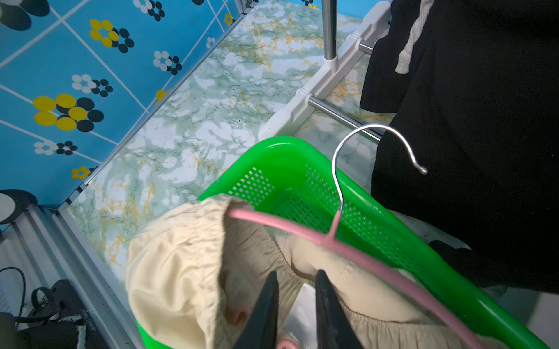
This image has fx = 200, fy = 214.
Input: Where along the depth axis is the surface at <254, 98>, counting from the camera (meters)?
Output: Approximately 0.440 m.
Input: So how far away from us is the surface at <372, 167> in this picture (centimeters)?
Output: Approximately 33.5 cm.
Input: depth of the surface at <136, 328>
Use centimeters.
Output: Approximately 30.0 cm.
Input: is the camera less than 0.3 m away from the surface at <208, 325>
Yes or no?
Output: Yes.
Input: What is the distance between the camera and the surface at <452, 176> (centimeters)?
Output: Approximately 19.7 cm.
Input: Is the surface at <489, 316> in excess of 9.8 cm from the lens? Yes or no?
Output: Yes.
